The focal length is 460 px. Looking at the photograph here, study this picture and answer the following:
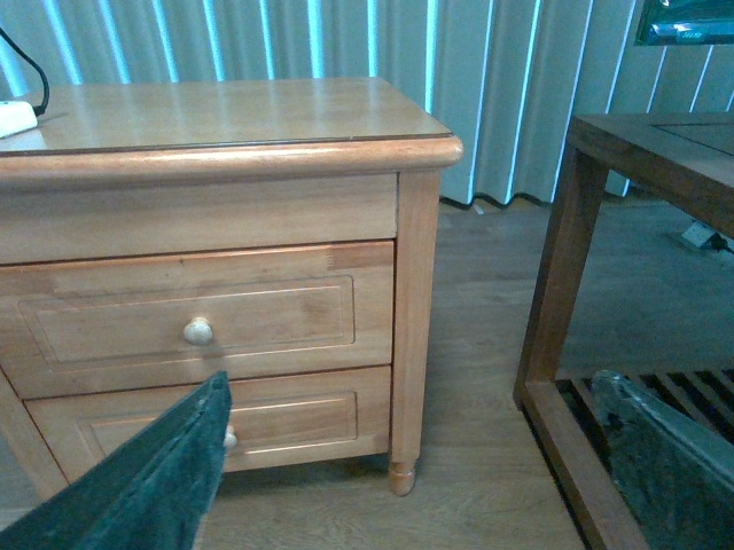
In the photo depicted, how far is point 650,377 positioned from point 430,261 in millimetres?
590

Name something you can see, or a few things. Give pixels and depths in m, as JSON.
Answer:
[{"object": "drawer", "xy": [196, 315], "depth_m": 0.423}, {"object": "charger", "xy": [14, 118], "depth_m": 0.381}]

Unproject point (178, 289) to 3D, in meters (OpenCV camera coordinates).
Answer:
(-0.169, 0.008, 0.407)

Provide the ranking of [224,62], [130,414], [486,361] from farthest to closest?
[224,62] → [486,361] → [130,414]

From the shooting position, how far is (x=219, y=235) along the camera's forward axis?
39.0cm

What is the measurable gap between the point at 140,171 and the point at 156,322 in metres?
0.145

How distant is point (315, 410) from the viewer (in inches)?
20.18

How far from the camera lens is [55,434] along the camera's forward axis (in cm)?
47.6

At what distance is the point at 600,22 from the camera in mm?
1286

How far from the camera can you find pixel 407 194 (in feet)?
1.290

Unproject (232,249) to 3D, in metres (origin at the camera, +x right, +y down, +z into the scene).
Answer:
(-0.120, -0.028, 0.403)

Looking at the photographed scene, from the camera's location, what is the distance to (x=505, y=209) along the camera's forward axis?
1.619m

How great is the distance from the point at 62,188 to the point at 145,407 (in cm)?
24.0

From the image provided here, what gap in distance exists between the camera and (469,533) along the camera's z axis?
1.956 feet

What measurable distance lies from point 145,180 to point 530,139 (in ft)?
4.674

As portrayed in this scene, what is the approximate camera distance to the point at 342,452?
560mm

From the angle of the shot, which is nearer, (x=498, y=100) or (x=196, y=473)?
(x=196, y=473)
